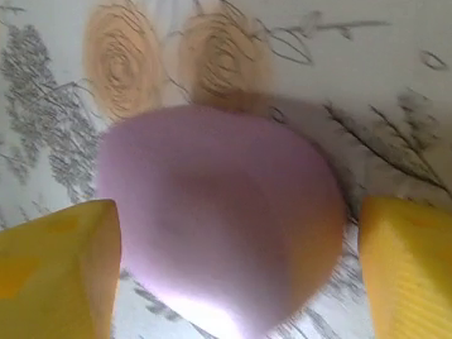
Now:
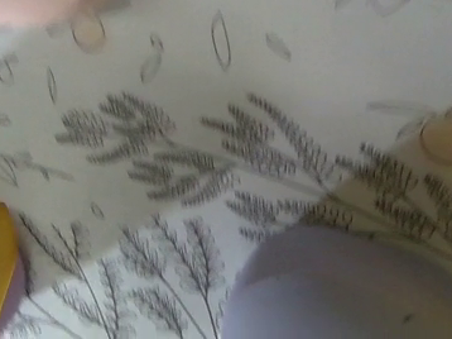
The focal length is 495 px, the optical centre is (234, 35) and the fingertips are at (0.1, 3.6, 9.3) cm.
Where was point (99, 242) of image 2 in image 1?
[448, 113]
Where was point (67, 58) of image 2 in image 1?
out of view
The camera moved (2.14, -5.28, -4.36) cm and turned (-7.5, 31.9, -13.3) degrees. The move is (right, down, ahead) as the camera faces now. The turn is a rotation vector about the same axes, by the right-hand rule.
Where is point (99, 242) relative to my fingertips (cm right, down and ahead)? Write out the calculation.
Same point in image 1: (448, 113)
Lens distortion: small
With the camera's turn undone = (448, 113) rotated by (7.5, -31.9, 13.3) degrees = (147, 56)
Disparity in y = 56 - 242 = -186 px
Pixels from centre = 56 - 35 = 21 px
Depth = (focal length * move down - pixels from centre * move ahead) / disparity = (495 * (-5.28) - 21 * (-4.36)) / (-186) = (-2613.6 - (-91.56)) / (-186) = -2522.04 / (-186) = 13.6 cm
Right of the camera = (x - centre x) * depth / focal length = (99 - 234) * 13.6 / 495 = -3.7 cm
Down from the camera = (y - centre y) * depth / focal length = (242 - 35) * 13.6 / 495 = 5.7 cm
Offset = (right, down, depth) - fingertips = (-3.7, 5.7, 13.6) - (0.1, 3.6, 9.3) = (-3.8, 2.1, 4.3) cm
Between the fingers? no
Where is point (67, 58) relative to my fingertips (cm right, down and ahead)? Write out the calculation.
Same point in image 1: out of view, so can't triangulate
Depth by eye: about 12.9 cm
Right of the camera = (x - centre x) * depth / focal length = (67 - 234) * 12.9 / 495 = -4.4 cm
Down from the camera = (y - centre y) * depth / focal length = (58 - 35) * 12.9 / 495 = 0.6 cm
Offset = (right, down, depth) - fingertips = (-4.4, 0.6, 12.9) - (0.1, 3.6, 9.3) = (-4.5, -3.0, 3.6) cm
Between the fingers? no
